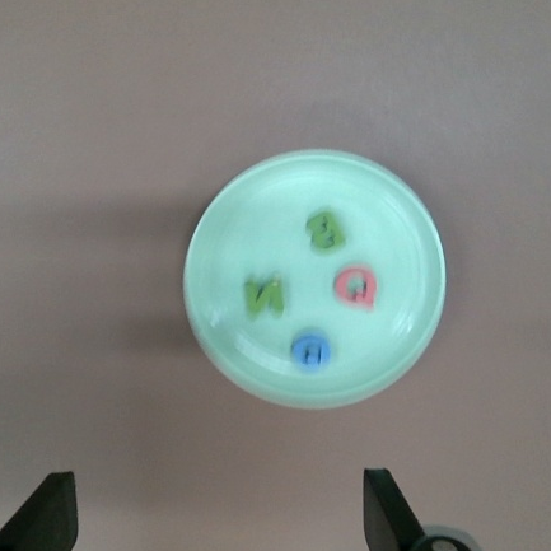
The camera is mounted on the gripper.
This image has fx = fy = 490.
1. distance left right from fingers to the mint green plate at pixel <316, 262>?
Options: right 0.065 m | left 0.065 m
right 0.065 m
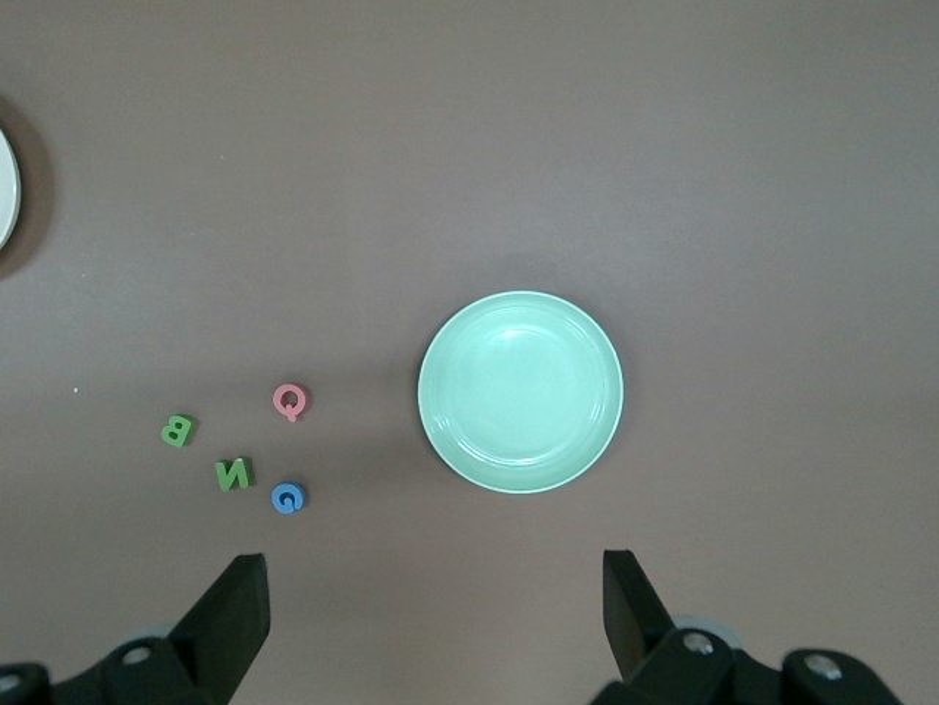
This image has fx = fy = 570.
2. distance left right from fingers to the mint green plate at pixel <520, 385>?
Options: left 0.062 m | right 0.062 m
right 0.062 m
